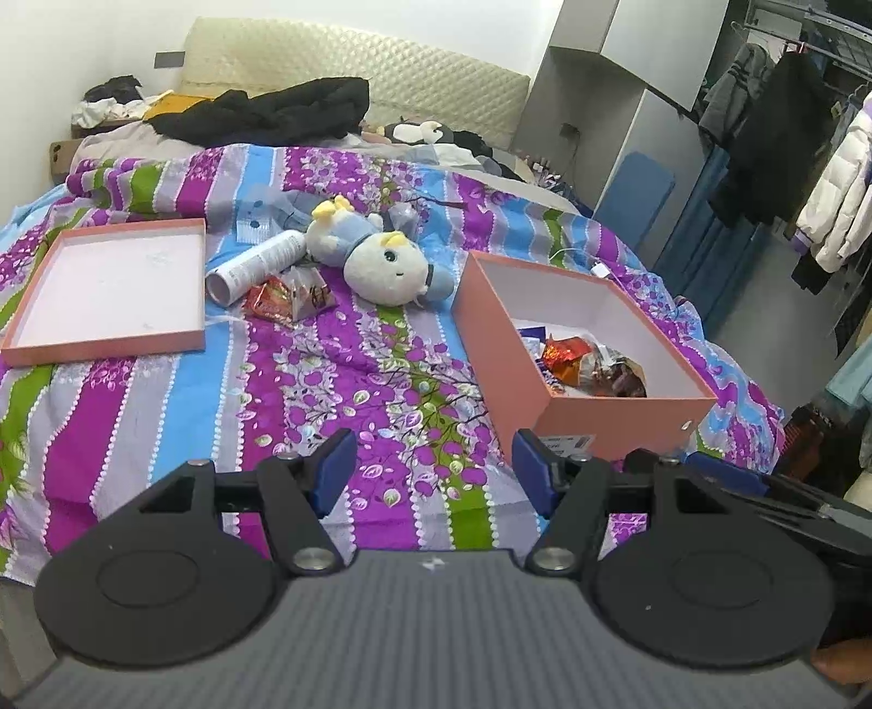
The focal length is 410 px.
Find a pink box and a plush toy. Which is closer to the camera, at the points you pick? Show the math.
Pink box: pixel (525, 286), depth: about 71.4 cm
Plush toy: pixel (386, 269), depth: about 60.9 cm
Depths: 60.9 < 71.4
Answer: plush toy
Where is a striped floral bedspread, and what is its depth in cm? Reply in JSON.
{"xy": [92, 432], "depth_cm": 31.0}
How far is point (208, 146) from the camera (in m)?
0.877
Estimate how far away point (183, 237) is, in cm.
64.4
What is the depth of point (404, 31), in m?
1.664
